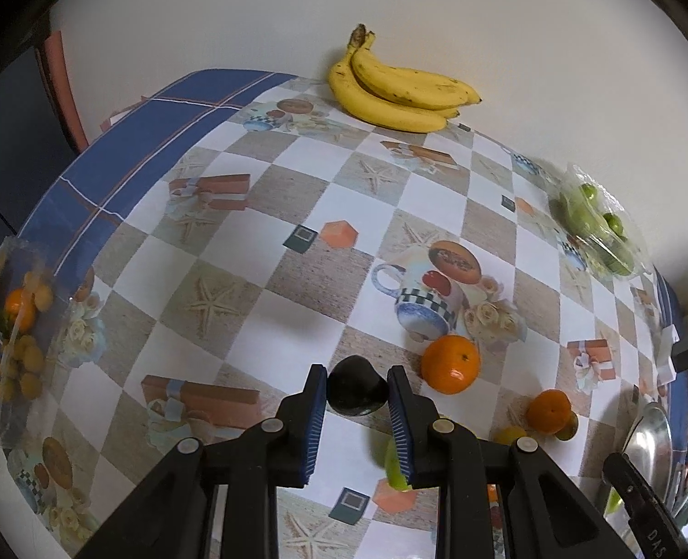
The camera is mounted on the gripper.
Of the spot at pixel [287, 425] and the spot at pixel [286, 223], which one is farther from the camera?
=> The spot at pixel [286, 223]
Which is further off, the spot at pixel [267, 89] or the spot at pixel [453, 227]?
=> The spot at pixel [267, 89]
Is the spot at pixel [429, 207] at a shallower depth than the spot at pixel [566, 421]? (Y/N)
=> N
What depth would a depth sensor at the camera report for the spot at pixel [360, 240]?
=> Roughly 23.3 centimetres
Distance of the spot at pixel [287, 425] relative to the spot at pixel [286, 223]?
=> Roughly 18.6 centimetres
